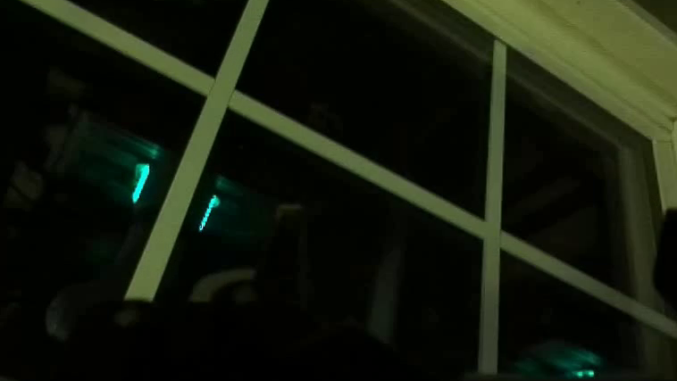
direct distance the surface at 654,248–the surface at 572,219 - 5.2 inches.
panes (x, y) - 359,96
